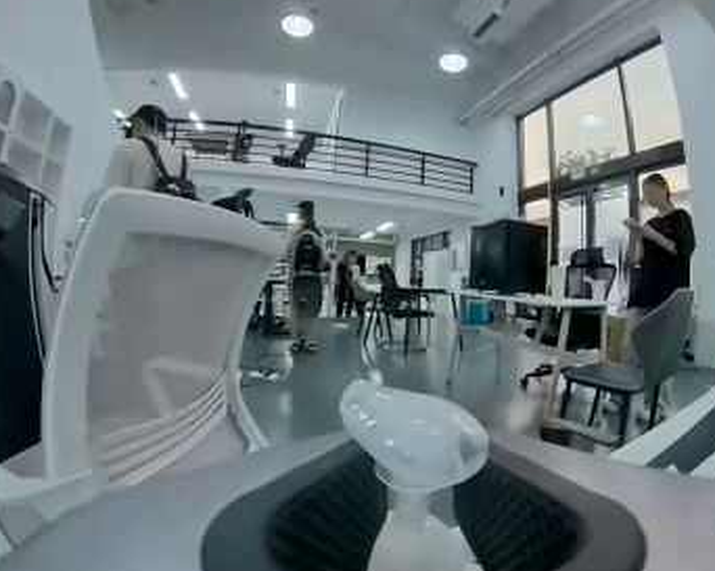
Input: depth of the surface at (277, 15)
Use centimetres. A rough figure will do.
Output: ~440 cm
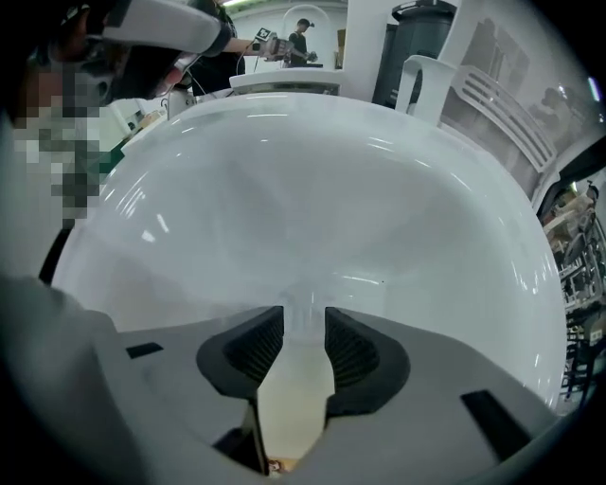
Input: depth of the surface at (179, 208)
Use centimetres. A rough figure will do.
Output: ~15 cm
